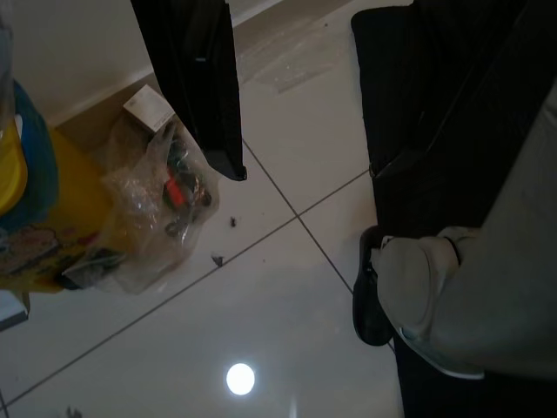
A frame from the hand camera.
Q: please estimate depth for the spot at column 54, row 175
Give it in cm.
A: It's about 33.7cm away.
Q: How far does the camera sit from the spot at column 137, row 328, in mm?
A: That's 537mm.
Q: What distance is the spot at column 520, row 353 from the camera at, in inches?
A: That's 4.5in.
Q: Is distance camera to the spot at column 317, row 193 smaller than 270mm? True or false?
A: False
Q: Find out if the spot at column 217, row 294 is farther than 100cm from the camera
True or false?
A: False
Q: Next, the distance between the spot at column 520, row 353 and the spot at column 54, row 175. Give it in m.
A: My estimate is 0.384m.
